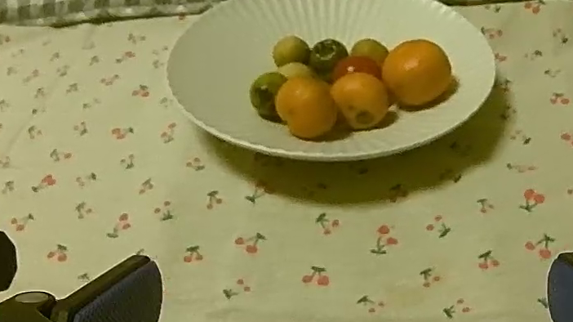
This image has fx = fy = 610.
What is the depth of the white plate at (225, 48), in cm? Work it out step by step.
Physical span: about 20.7 cm
Opposite edges: (166, 71), (495, 71)
Span in the image = 495 - 166 = 329 px
Depth = focal length * physical span / span in the image = 610 * 20.7 / 329 = 38.4 cm
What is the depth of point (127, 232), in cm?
32.3
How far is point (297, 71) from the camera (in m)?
0.399
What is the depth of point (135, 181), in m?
0.357
